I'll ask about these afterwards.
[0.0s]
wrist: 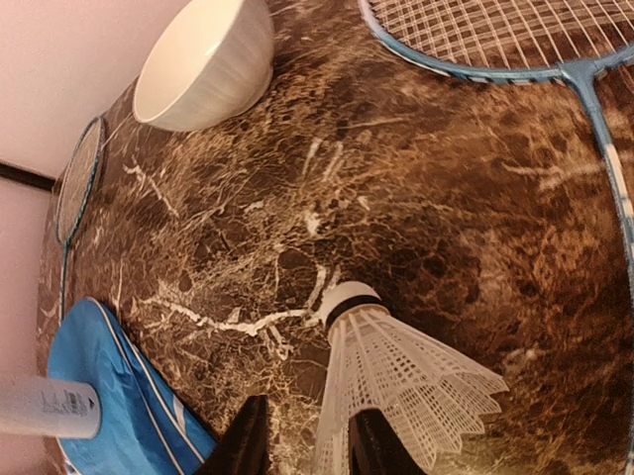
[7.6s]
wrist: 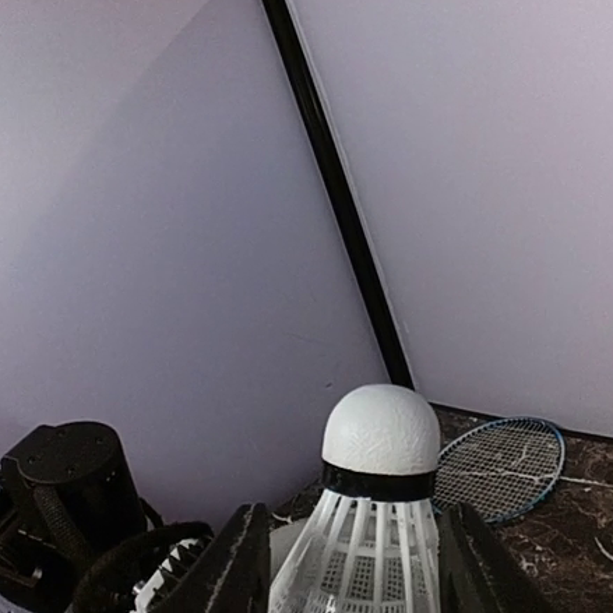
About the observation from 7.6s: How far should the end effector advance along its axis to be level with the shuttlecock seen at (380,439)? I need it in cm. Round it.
About 1 centimetre.
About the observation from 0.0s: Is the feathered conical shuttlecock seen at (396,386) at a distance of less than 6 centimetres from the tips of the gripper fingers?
yes
